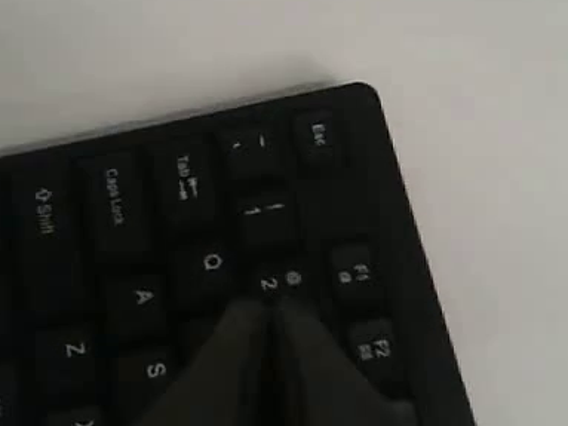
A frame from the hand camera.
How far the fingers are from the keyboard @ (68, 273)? 84 millimeters
